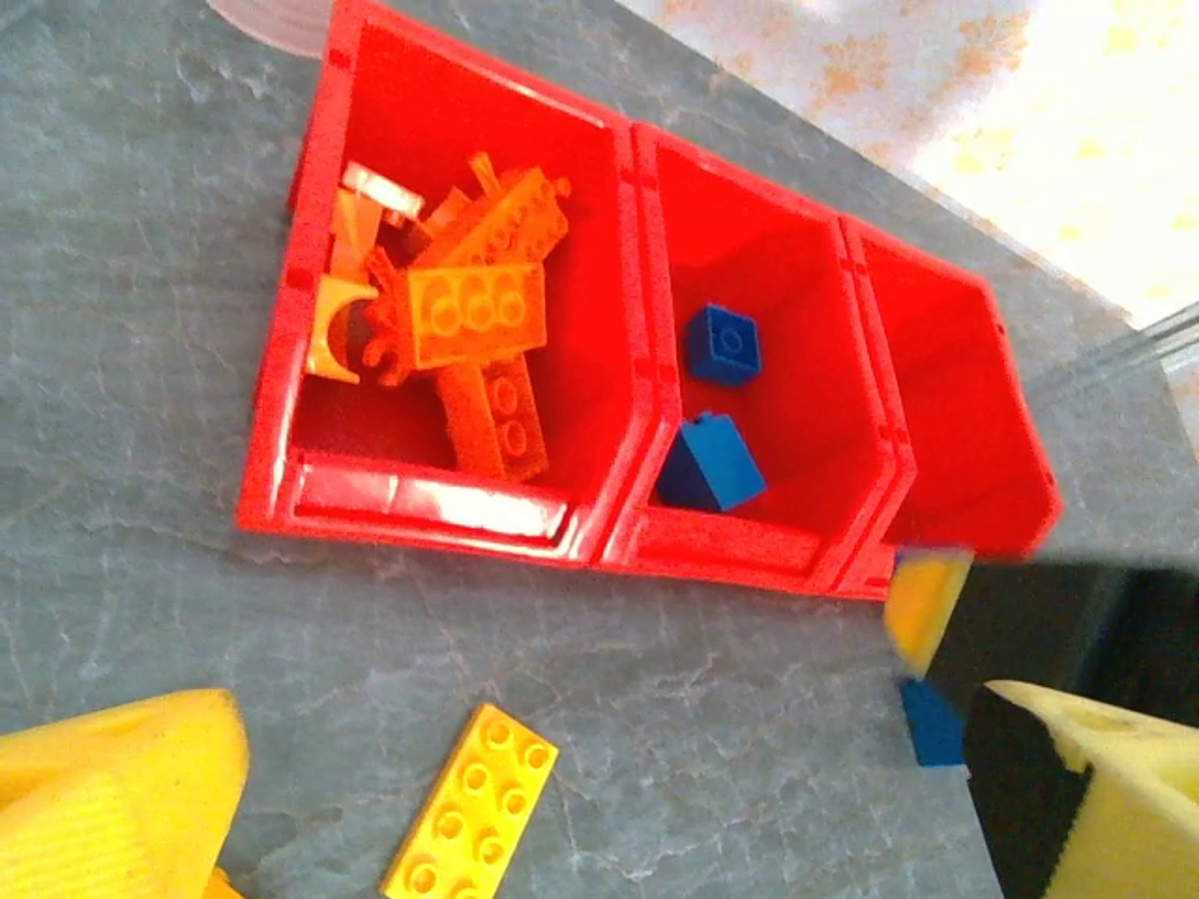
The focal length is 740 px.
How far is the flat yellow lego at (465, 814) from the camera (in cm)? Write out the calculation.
Physical span ≈ 3.4 cm
Opposite edges: (429, 795), (518, 843)
Span in the image = √((518 - 429)² + (843 - 795)²) = 101 px
Distance = focal length × physical span / span in the image = 740 × 3.4 / 101 = 24.9 cm
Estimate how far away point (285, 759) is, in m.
0.23
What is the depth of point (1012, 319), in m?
0.60
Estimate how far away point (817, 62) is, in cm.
54.5
